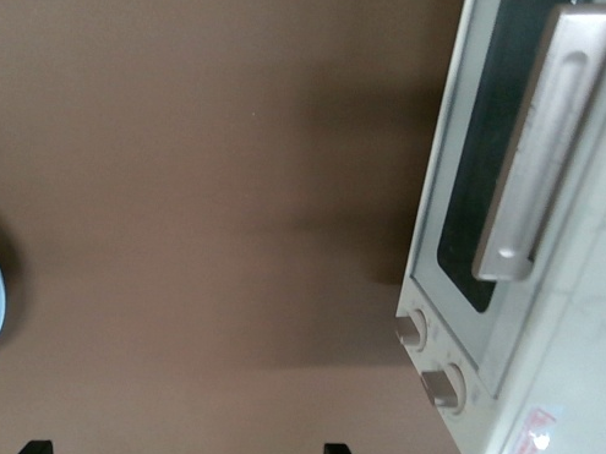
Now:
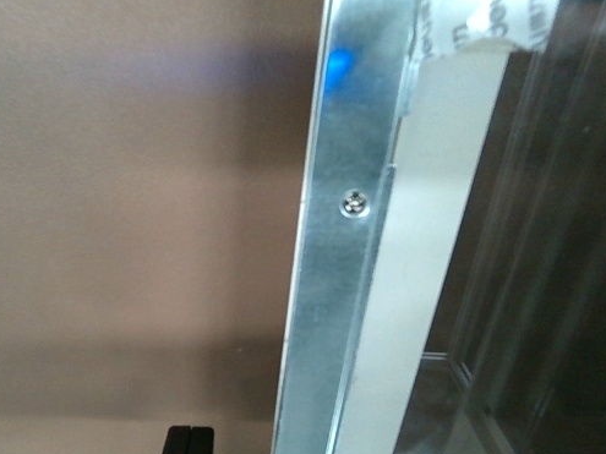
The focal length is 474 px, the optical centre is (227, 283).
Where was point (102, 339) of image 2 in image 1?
[164, 115]
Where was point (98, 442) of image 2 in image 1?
[161, 178]
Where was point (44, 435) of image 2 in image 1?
[135, 174]
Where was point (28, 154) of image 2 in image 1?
[136, 23]
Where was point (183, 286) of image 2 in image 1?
[200, 84]
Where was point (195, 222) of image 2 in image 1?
[205, 51]
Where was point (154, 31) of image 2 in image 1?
out of view
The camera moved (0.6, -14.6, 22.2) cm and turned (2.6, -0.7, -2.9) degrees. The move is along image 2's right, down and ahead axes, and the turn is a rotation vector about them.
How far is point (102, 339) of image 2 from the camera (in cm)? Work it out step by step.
Same point in image 1: (164, 115)
Lens distortion: small
Corrected for the turn = (164, 115) rotated by (-2.6, 0.7, 2.9) degrees = (179, 136)
Parallax in y = 136 − 339 = -203 px
Pixels from centre = 136 − 283 = -147 px
Depth = (focal length × move down − pixels from centre × move ahead) ÷ parallax = (474 × (-14.6) − (-147) × 22.2) ÷ (-203) = (-6920.4 − (-3263.4)) ÷ (-203) = -3657 ÷ (-203) = 18.0 cm
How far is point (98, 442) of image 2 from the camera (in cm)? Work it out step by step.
Same point in image 1: (161, 178)
Lens distortion: small
Corrected for the turn = (161, 178) rotated by (-2.6, 0.7, 2.9) degrees = (172, 197)
Parallax in y = 197 − 442 = -245 px
Pixels from centre = 197 − 283 = -86 px
Depth = (focal length × move down − pixels from centre × move ahead) ÷ parallax = (474 × (-14.6) − (-86) × 22.2) ÷ (-245) = (-6920.4 − (-1909.2)) ÷ (-245) = -5011.2 ÷ (-245) = 20.5 cm
